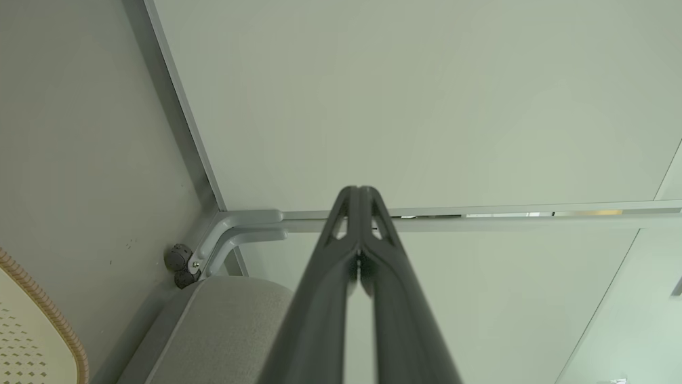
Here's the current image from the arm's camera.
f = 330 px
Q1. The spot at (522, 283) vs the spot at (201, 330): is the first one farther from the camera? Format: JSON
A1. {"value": true}

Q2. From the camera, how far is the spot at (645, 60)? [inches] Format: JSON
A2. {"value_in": 24.2}

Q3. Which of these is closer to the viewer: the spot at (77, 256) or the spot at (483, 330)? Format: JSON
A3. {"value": "spot at (77, 256)"}

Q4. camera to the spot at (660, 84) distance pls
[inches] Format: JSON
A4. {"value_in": 25.2}

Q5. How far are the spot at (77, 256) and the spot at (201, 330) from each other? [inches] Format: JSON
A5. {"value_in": 9.9}

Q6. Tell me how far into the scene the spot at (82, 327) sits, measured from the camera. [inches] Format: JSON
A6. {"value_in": 22.5}

